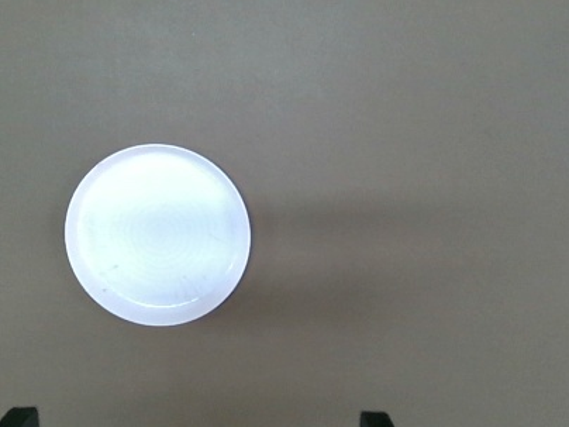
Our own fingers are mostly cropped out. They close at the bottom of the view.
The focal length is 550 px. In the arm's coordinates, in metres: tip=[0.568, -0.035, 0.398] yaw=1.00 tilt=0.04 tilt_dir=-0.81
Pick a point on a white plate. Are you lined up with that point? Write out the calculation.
White plate: pixel (155, 236)
Where the gripper would land: (229, 226)
Offset right in the image ≈ -0.075 m
Offset up in the image ≈ -0.010 m
Image right, in the arm's axes = (cos(yaw), sin(yaw)) = (cos(1.00), sin(1.00)) = (0.540, 0.841)
Image up, in the arm's axes = (-sin(yaw), cos(yaw)) = (-0.841, 0.540)
Move = offset right × image right + offset up × image up = -0.075 × (0.540, 0.841) + (-0.010) × (-0.841, 0.540) = (-0.032, -0.068) m
New position = tip + move = (0.568, -0.035) + (-0.032, -0.068) = (0.536, -0.103) m
Distance to move = √((-0.032)² + (-0.068)²) = 0.075 m
Lined up (within 0.02 m)? 0.075 ≥ 0.02, so no
